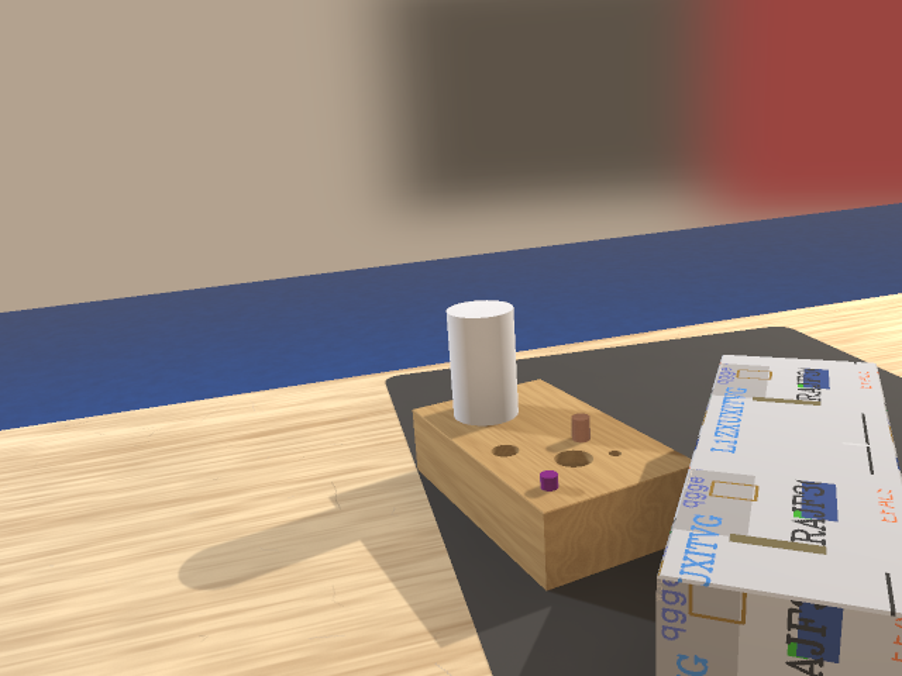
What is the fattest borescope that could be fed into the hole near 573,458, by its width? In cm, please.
roughly 2 cm

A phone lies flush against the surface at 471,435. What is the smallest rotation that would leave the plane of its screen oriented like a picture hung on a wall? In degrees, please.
roughly 90°

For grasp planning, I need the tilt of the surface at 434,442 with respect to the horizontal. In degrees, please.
roughly 90°

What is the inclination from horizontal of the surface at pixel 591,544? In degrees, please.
roughly 90°

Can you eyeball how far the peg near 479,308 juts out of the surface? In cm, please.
roughly 6 cm

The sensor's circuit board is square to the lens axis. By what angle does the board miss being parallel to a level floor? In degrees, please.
roughly 73°

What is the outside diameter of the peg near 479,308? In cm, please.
roughly 4 cm

